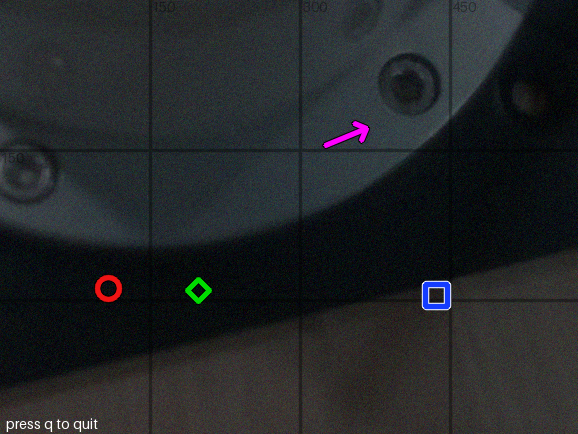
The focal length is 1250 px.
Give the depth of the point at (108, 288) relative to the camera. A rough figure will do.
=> 165 millimeters.
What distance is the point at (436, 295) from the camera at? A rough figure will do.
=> 187 millimeters.
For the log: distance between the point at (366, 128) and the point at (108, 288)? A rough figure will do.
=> 40 millimeters.
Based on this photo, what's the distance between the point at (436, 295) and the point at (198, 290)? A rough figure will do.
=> 41 millimeters.
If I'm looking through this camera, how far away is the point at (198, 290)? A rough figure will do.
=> 165 millimeters.
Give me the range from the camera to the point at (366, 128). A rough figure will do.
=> 162 millimeters.
